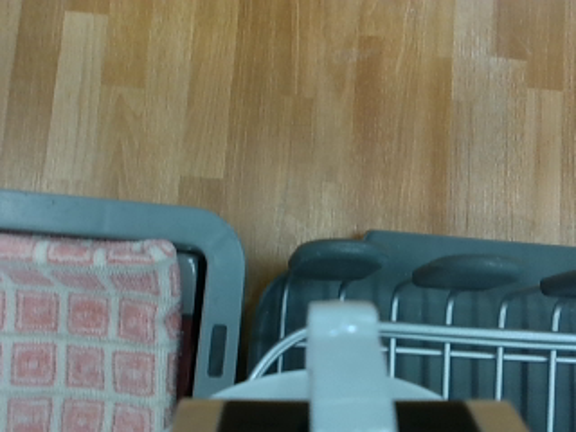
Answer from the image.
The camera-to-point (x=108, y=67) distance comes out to 35 cm.
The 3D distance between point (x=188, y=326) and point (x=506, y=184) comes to 23 cm.
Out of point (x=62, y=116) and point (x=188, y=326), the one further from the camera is point (x=62, y=116).
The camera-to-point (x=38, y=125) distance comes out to 34 cm.
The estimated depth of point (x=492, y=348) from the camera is 31 cm.
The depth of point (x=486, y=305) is 34 cm.
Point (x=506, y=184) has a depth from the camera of 37 cm.
